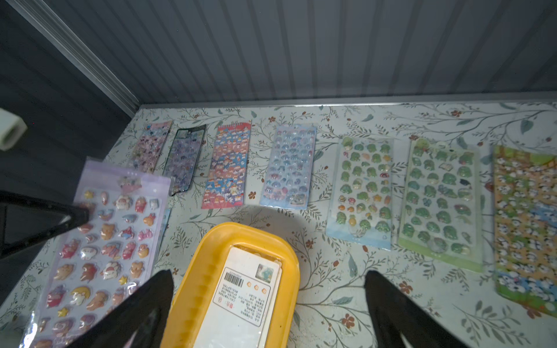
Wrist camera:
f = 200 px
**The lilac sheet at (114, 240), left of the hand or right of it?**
left

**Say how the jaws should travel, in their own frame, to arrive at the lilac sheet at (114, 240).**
left: 18.5 cm; down: 8.5 cm; forward: 10.8 cm

